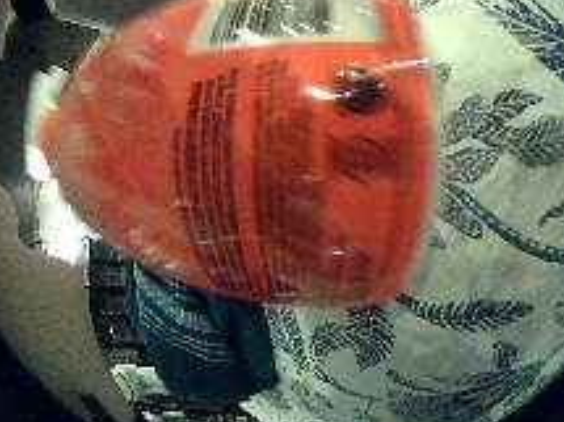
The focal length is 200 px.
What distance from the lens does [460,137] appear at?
0.054m

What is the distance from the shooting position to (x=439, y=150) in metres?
0.062

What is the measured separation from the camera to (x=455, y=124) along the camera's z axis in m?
0.054

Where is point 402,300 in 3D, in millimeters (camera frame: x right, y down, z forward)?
(52, 45, 82)

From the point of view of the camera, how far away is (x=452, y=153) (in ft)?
0.190

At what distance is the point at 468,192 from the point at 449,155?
16 millimetres

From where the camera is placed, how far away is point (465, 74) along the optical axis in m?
0.044

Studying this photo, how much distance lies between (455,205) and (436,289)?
0.036 m

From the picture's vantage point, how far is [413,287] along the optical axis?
0.255 ft

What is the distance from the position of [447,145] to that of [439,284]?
57mm

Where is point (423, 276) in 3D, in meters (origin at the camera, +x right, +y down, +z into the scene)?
(0.057, 0.033, 0.074)

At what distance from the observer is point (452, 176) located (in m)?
0.060

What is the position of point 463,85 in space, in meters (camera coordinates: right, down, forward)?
(0.072, -0.042, 0.047)

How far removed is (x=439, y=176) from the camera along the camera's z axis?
64 mm

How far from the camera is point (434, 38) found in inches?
1.87

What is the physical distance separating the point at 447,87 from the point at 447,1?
4.8 centimetres
